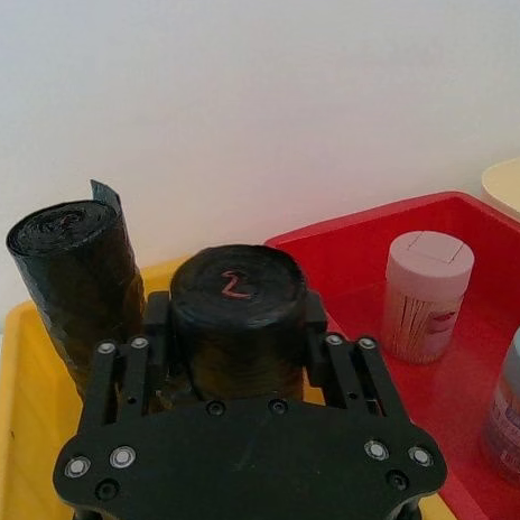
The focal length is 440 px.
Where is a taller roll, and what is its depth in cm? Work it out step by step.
Pixel: (238, 296)
Endpoints: (174, 322), (304, 322)
Apparent size = 304 − 174 = 130 px
Real size ≈ 4.4 cm
Depth = focal length × real size / apparent size = 440 × 4.4 / 130 = 14.9 cm
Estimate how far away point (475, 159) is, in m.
0.455
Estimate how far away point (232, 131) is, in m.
0.358
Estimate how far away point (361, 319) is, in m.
0.378
